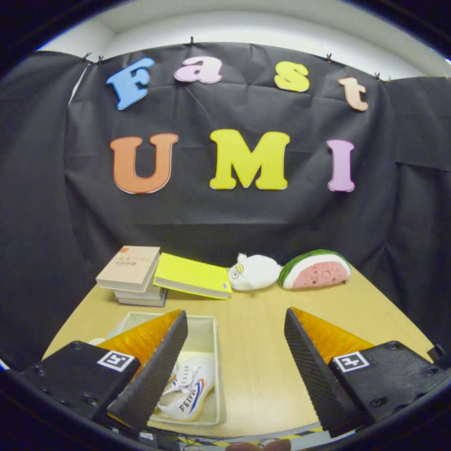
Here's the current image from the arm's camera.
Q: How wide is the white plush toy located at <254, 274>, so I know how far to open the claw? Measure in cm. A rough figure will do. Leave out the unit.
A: 18
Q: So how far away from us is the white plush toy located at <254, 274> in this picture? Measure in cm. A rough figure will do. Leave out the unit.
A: 67
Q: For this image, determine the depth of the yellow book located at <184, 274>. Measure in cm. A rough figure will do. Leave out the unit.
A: 62
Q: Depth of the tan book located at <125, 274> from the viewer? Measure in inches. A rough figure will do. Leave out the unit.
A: 21
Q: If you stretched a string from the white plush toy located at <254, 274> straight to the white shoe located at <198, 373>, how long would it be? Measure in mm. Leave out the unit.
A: 415
